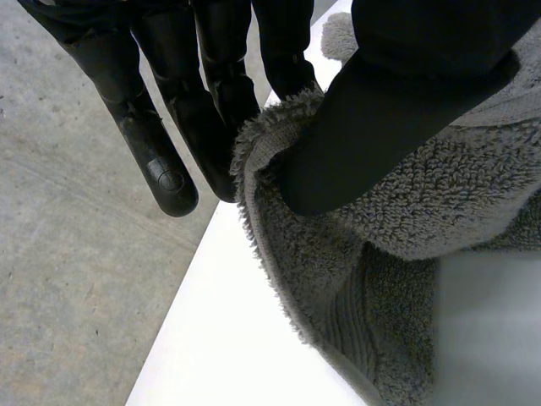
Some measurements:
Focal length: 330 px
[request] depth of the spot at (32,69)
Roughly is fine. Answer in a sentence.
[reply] From where the picture was taken, the spot at (32,69) is about 59cm away.
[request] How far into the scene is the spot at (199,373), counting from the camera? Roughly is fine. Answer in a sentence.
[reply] Along the camera's viewing axis, the spot at (199,373) is 42cm out.
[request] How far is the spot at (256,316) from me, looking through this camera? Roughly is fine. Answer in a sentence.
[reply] The spot at (256,316) is at a depth of 37cm.
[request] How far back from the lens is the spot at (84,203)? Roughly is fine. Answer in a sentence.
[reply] The depth of the spot at (84,203) is 60cm.
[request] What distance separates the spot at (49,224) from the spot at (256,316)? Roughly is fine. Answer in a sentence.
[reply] The Euclidean distance from the spot at (49,224) to the spot at (256,316) measures 42cm.
